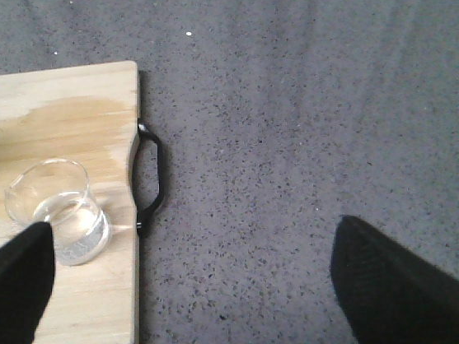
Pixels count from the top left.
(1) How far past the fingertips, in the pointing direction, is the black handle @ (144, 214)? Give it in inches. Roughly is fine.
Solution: about 6 in
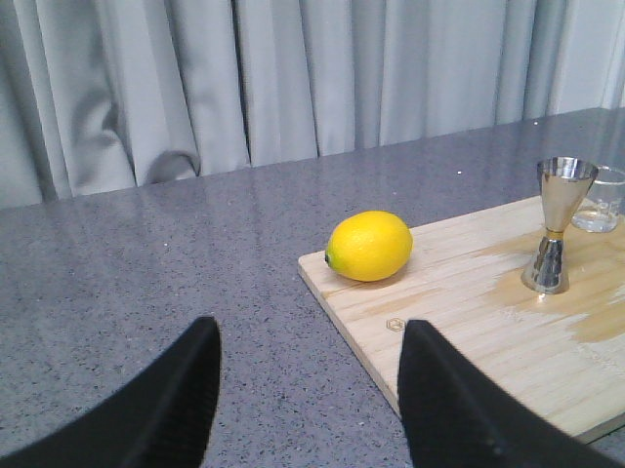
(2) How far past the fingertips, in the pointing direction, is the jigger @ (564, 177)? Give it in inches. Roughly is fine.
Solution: about 11 in
